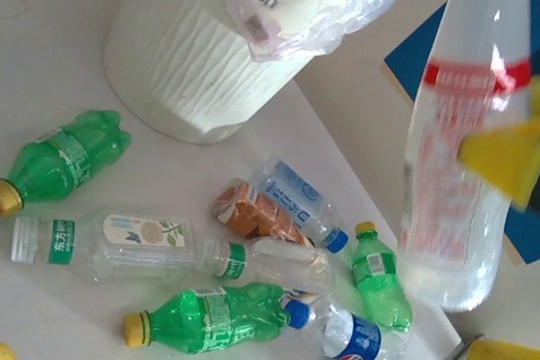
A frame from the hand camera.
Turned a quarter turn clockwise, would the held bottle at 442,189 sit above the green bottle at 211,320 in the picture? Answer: no
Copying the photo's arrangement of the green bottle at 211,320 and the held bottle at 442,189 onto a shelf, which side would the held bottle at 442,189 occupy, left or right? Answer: right
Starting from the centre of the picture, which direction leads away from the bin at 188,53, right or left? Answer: right
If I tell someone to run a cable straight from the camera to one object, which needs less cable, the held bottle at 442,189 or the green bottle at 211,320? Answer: the held bottle
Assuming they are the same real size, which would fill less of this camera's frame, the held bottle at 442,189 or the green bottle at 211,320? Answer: the green bottle
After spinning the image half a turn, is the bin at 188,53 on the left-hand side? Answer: no
